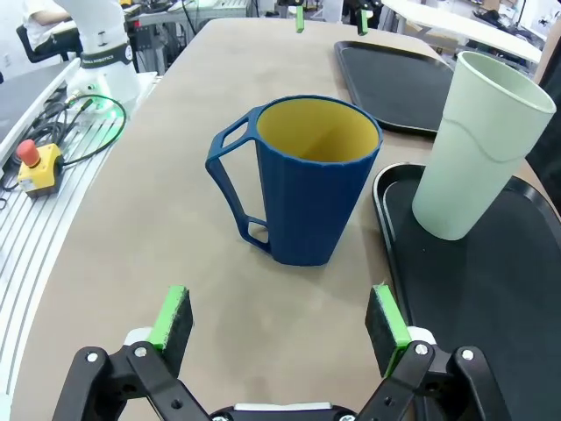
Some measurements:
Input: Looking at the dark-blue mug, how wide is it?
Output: Around 99 mm across.
